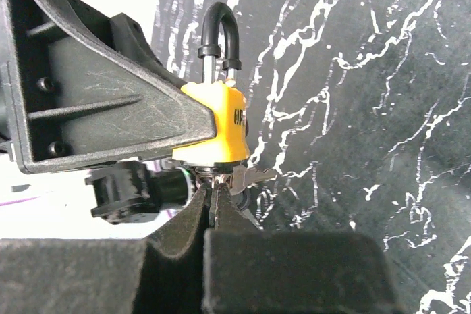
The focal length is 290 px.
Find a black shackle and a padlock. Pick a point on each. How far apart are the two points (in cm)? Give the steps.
Black shackle: at (218, 13), depth ≈ 13.4 cm
Padlock: at (218, 153), depth ≈ 12.5 cm
Offset in the image plane ≈ 6.4 cm
Depth offset = 13.4 − 12.5 = 0.9 cm
Distance = √(offset in the image plane² + depth offset²) = √(6.4² + 0.9²) = 6.5 cm
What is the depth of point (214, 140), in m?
0.124
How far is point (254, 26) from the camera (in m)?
0.322
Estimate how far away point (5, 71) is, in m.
0.126
